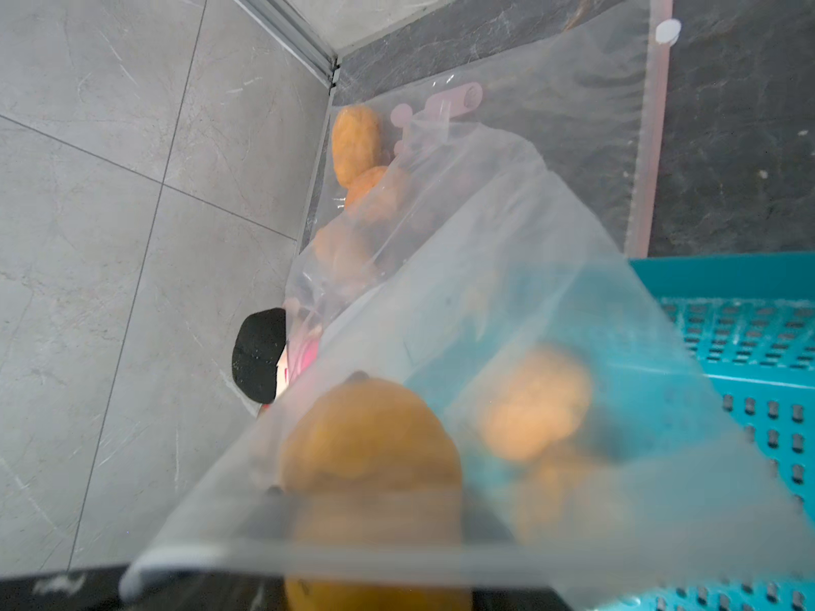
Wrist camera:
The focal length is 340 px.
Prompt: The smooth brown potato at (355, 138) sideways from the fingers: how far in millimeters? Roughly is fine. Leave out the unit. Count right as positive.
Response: -29

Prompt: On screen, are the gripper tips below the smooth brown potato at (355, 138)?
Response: yes

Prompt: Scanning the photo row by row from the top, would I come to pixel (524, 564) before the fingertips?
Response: no

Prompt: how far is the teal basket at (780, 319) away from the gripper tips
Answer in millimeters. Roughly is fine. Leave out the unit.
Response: 188

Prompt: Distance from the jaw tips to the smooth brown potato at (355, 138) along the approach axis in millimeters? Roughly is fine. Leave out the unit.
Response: 373

